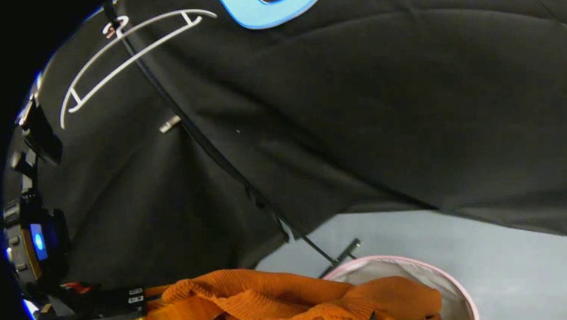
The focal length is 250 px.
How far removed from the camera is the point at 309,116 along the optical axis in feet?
2.417

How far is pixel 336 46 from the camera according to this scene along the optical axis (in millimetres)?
523

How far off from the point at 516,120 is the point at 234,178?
112.6 centimetres

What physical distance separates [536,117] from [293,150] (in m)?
0.824

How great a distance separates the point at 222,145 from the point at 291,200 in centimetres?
46.5

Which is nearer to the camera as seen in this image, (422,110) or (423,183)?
(422,110)

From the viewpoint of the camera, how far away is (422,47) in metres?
0.419

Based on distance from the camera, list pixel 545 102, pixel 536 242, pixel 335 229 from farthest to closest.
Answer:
pixel 335 229 > pixel 536 242 > pixel 545 102

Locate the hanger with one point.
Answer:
(108, 81)

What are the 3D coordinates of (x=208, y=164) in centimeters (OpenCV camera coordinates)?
(-35.9, 0.8, 110.7)

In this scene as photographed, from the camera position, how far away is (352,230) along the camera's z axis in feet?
3.760

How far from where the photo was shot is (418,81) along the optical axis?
0.482 meters

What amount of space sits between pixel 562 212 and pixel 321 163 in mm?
994

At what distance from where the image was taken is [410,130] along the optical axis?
0.594 m

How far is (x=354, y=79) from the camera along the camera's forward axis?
0.570 m

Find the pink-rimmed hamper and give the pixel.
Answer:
[467, 306]

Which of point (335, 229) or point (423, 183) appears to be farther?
point (335, 229)

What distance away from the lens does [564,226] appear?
38.7cm

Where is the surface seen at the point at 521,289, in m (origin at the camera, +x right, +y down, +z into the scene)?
(0.784, 0.473, 0.391)
